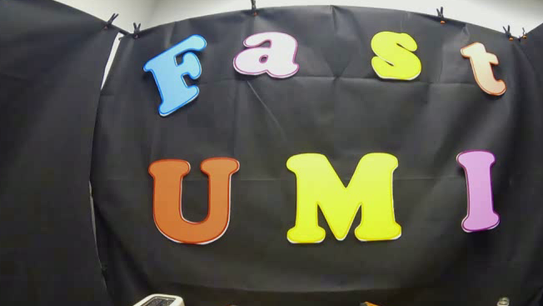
please estimate depth for the surface at column 427, row 124
Use a full sentence.
Answer:
Seen from the camera, the surface at column 427, row 124 lies at a depth of 73.0cm.
Of the two, the surface at column 140, row 82 and the surface at column 369, row 163, which one is farther back? Use a full sentence.
Answer:
Of the surface at column 140, row 82 and the surface at column 369, row 163, the more distant from the viewpoint is the surface at column 140, row 82.
What's the 3D distance the surface at column 366, row 47 to the surface at column 427, row 124? Use a full sentence.
Answer:
The distance of the surface at column 366, row 47 from the surface at column 427, row 124 is about 37.8cm.
